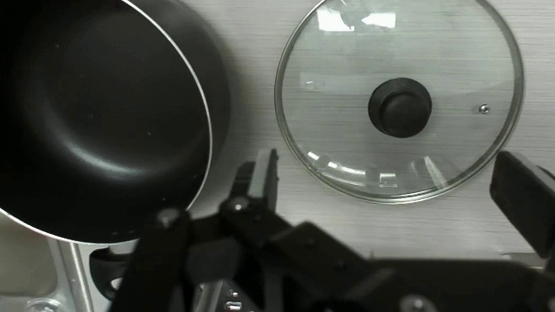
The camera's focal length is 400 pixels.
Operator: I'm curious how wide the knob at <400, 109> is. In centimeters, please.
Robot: 6 centimeters
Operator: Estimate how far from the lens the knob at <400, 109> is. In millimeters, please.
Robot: 355 millimeters
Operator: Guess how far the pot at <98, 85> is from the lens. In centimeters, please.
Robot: 43 centimeters
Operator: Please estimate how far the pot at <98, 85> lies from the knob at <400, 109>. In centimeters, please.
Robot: 32 centimeters
